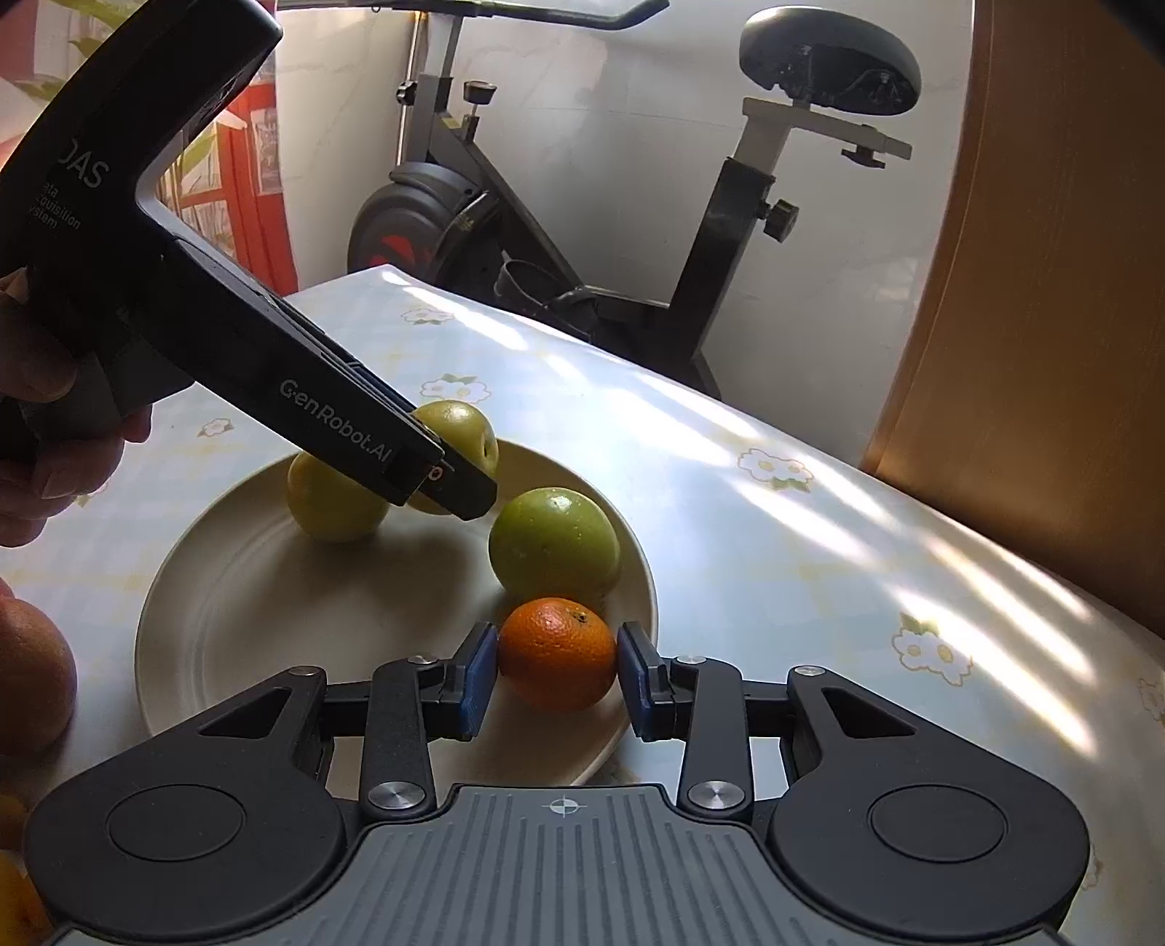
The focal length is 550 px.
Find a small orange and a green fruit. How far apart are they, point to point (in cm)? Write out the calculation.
Small orange: at (555, 648), depth: about 13.2 cm
Green fruit: at (552, 543), depth: about 18.6 cm
Gap in the image plane: about 2.3 cm
Depth gap = 18.6 - 13.2 = 5.4 cm
Straight-line distance = sqrt(gap in the image plane^2 + depth gap^2) = sqrt(2.3^2 + 5.4^2) = 5.9 cm
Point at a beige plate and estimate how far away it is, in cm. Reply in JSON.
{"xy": [248, 599], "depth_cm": 20.4}
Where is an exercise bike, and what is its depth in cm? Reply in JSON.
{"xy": [446, 218], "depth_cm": 83.5}
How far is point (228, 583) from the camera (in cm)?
20.5
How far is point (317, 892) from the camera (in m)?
0.040
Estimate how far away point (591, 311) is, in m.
0.661
